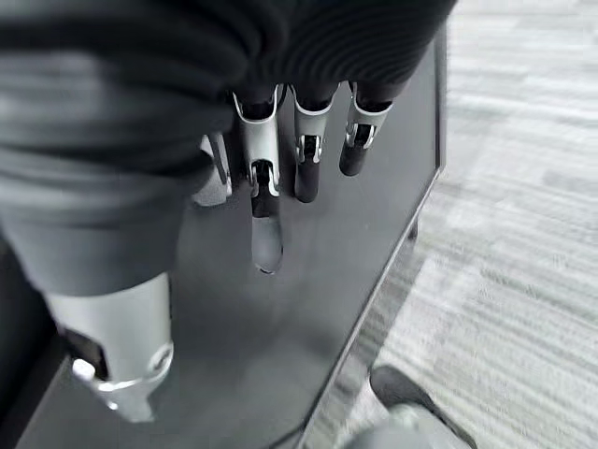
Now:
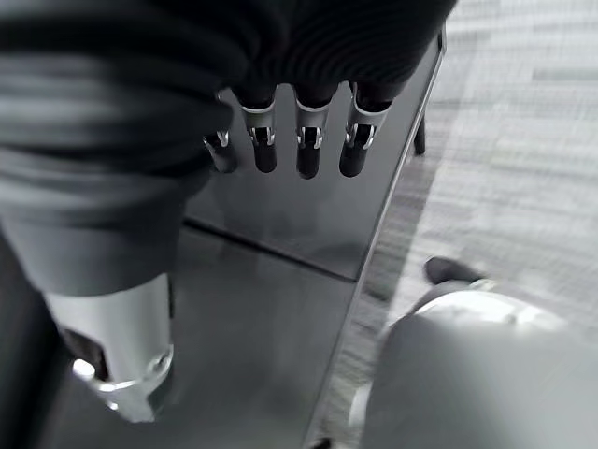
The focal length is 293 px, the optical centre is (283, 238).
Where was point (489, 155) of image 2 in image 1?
[481, 259]
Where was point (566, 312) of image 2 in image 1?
out of view
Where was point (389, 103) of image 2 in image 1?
on the gripper
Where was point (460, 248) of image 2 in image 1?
[434, 357]
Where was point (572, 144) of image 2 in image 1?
[572, 270]
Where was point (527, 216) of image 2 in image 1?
[509, 339]
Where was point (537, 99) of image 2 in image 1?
[544, 208]
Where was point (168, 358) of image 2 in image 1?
on the gripper
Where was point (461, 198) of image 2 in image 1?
[444, 300]
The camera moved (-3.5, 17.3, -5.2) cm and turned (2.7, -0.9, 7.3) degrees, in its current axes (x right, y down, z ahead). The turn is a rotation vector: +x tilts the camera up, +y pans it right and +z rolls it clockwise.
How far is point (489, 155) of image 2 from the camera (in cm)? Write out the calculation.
Match in image 1: (481, 259)
Lens distortion: small
Corrected for the turn = (481, 259) rotated by (-2.7, 0.9, -7.3) degrees = (490, 247)
Disparity in y = 247 - 155 = 92 px
Pixels from centre = 247 - 238 = 9 px
Depth = (focal length · move down - pixels from centre · move ahead) / disparity = (293 · 17.3 - 9 · (-5.2)) / 92 = (5068.9 - (-46.8)) / 92 = 5115.7 / 92 = 55.6 cm
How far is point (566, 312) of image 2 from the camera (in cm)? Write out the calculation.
Match in image 1: out of view, so can't triangulate
Depth by eye ≈ 45.2 cm
